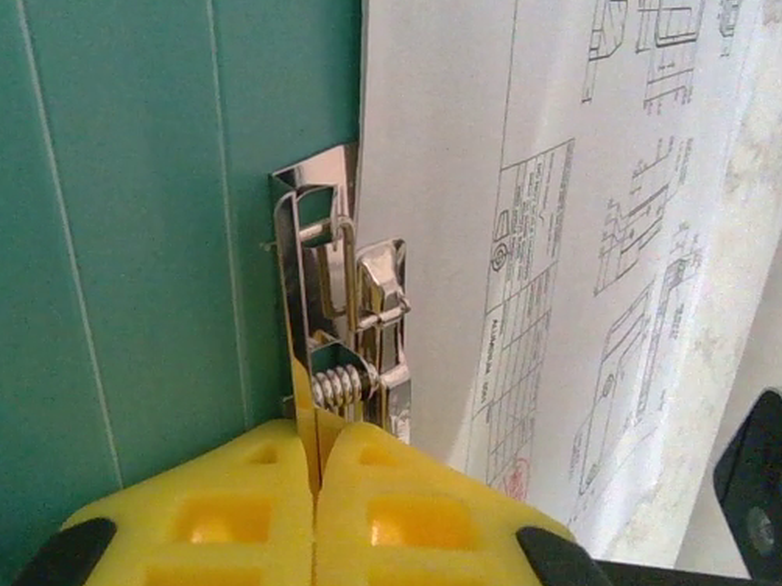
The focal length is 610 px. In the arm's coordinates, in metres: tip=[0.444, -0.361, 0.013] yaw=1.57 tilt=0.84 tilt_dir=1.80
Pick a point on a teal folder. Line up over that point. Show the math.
Teal folder: at (47, 211)
Where the gripper would land: (315, 460)
Gap right in the picture: about -0.035 m
Gap up in the picture: about 0.046 m
Picture right, in the arm's axes = (cos(yaw), sin(yaw)) = (cos(1.57), sin(1.57)) = (0.001, 1.000)
Picture up, in the arm's axes = (-sin(yaw), cos(yaw)) = (-1.000, 0.001)
Move = gap right * picture right + gap up * picture up = -0.035 * (0.001, 1.000) + 0.046 * (-1.000, 0.001) = (-0.046, -0.035) m
Goal = tip + move = (0.444, -0.361) + (-0.046, -0.035) = (0.398, -0.396) m
Length of the move = sqrt((-0.046)^2 + (-0.035)^2) = 0.058 m
Lined up before the move (within 0.02 m)? 0.058 >= 0.02, so no
